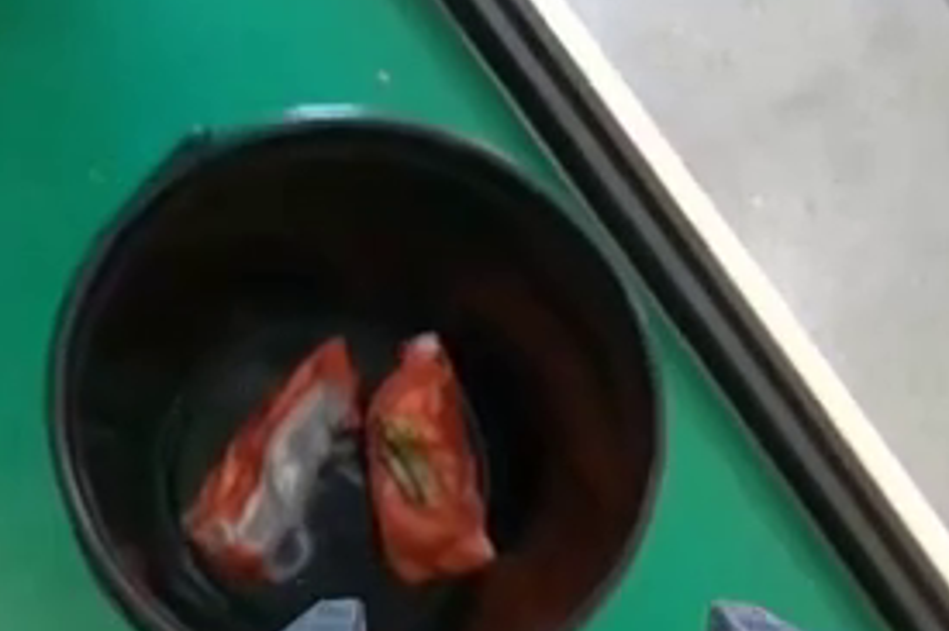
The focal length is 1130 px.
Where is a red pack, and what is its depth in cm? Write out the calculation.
Location: (429, 498)
Endpoints: (400, 357), (444, 573)
Size in the image = √((444 - 400)² + (573 - 357)²) = 220 px
Physical size ≈ 7.1 cm
Distance from the camera = focal length · physical size / size in the image = 1130 · 7.1 / 220 = 36.5 cm
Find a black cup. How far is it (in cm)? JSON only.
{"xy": [319, 225], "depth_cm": 32.1}
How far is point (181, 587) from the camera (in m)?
0.337
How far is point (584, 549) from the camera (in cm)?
29.7
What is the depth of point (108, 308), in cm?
27.4
